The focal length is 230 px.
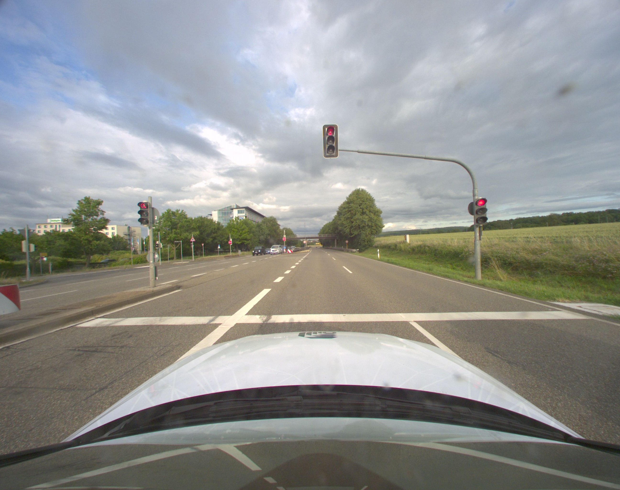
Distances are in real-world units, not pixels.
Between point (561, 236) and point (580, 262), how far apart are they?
10568 millimetres

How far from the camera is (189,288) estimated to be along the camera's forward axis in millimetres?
8628

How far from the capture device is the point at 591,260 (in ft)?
29.1

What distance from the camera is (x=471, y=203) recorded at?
10243 millimetres

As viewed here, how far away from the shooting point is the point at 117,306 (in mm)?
6047

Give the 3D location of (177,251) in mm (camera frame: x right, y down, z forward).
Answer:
(-34010, 1972, 57551)

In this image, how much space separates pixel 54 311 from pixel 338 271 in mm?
11110

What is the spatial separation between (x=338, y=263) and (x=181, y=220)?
41.3m

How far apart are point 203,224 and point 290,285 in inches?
2213

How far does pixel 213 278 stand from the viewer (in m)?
11.4

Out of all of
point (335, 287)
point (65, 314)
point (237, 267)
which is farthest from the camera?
point (237, 267)

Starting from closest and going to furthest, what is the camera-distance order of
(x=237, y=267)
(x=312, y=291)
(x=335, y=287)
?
(x=312, y=291) < (x=335, y=287) < (x=237, y=267)

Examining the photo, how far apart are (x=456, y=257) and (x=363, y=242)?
3002 cm

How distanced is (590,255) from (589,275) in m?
1.01

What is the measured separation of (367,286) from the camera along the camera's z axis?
329 inches

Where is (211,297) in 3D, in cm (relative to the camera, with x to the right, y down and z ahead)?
(-315, 161, 708)

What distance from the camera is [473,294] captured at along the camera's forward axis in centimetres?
691

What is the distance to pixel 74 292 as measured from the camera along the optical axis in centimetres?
979

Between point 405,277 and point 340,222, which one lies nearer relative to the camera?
point 405,277

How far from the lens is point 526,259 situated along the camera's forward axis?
37.1 ft

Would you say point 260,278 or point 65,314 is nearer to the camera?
point 65,314

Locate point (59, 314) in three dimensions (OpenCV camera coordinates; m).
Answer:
(-5.60, 1.53, 5.10)

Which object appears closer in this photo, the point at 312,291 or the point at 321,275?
the point at 312,291
